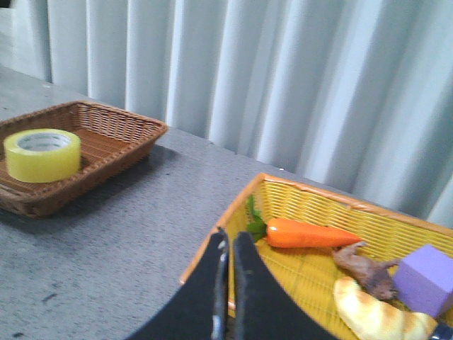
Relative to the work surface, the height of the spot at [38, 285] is 0 cm.
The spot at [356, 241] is 3 cm above the work surface.
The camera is 33 cm above the work surface.
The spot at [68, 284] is 0 cm above the work surface.
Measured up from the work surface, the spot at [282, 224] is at 4 cm.
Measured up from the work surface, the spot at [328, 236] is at 4 cm.
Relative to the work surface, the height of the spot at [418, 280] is 5 cm.
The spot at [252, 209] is 5 cm above the work surface.
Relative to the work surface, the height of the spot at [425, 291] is 5 cm.
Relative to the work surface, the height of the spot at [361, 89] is 20 cm.
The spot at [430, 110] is 19 cm above the work surface.
